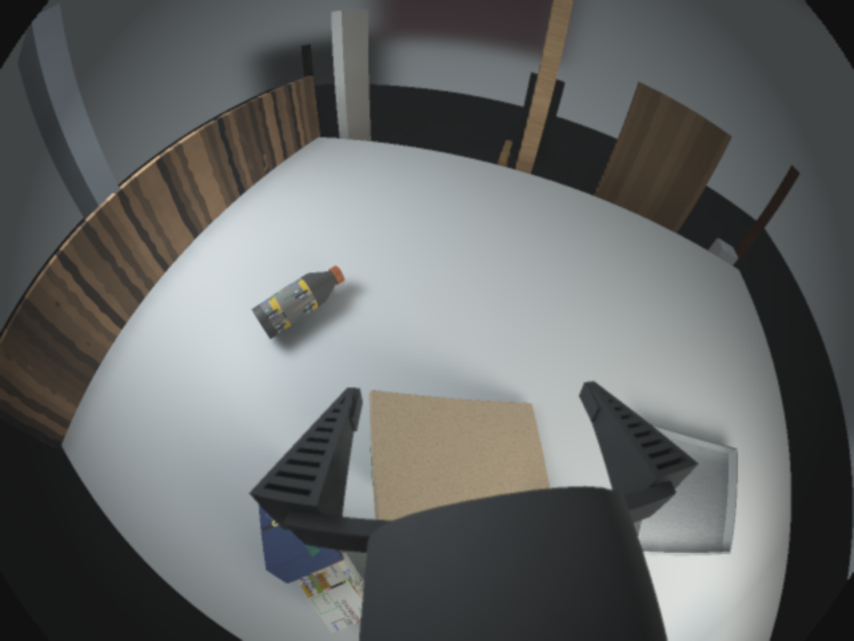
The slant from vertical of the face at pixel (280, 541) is 53°.
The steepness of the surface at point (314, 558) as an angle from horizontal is 52°.
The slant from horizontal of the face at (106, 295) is 90°.
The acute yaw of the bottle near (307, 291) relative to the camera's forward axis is 41°.
